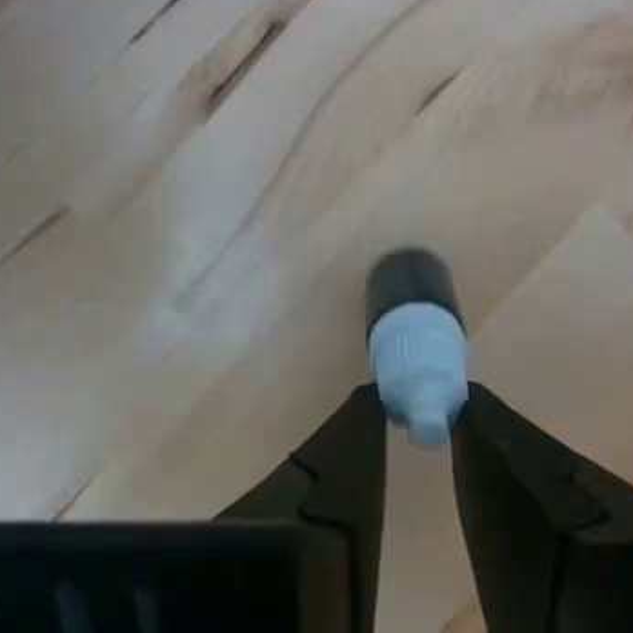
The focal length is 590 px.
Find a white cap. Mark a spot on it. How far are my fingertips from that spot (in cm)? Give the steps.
Where the fingertips would meet: pixel (424, 415), depth ≈ 11.0 cm
White cap: pixel (415, 333), depth ≈ 10.3 cm
Ahead = object depth − fingertip depth = 10.3 − 11.0 = -0.7 cm
Right of the fingertips ≈ -0.2 cm
Down from the fingertips ≈ -1.5 cm
Total distance = √(ahead² + right² + down²) = √((-0.7)² + (-0.2)² + (-1.5)²) = 1.7 cm
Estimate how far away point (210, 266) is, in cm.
13.3
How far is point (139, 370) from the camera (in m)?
0.132
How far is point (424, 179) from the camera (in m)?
0.136
